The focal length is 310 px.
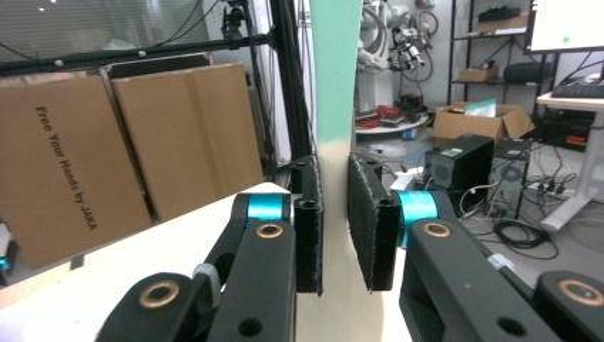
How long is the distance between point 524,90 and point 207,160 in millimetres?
2623

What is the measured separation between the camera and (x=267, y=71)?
58.30 inches

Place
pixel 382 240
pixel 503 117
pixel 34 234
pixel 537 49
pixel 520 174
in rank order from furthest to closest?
pixel 503 117 → pixel 34 234 → pixel 520 174 → pixel 537 49 → pixel 382 240

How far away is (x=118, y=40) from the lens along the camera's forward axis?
2211 millimetres

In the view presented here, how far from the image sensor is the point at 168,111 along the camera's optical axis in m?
1.799

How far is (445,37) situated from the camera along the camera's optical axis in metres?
2.968

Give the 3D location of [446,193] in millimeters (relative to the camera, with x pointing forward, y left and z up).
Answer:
(1549, -727, -113)

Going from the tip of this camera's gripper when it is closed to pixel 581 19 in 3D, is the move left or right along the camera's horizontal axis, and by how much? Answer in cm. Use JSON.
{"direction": "right", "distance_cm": 108.4}

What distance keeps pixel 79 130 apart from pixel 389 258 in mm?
1982

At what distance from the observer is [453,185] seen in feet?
5.006

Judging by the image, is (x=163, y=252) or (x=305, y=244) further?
(x=163, y=252)

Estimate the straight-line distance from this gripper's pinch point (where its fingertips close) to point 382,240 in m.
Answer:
0.040

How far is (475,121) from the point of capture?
2290 mm

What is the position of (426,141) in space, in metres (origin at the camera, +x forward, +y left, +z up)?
(2.772, -1.121, 0.259)

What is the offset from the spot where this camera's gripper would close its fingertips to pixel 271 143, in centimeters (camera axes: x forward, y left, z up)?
(143.0, 15.9, 14.3)

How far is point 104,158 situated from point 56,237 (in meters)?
0.497

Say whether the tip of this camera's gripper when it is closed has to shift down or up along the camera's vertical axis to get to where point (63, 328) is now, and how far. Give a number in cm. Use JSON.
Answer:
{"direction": "down", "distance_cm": 21.0}

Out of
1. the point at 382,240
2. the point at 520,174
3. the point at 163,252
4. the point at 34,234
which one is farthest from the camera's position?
the point at 34,234

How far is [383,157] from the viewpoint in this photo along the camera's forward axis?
2570mm

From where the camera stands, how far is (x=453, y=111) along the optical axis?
8.469 ft

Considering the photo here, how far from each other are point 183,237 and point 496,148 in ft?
5.209

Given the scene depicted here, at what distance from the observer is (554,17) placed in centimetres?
126.0

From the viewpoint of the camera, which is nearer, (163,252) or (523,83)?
(163,252)

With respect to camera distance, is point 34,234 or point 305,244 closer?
point 305,244

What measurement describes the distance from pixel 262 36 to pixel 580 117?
2.352 m

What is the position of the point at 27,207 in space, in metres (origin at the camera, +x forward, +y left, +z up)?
(1.586, 1.414, -0.190)

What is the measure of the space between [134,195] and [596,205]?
2564mm
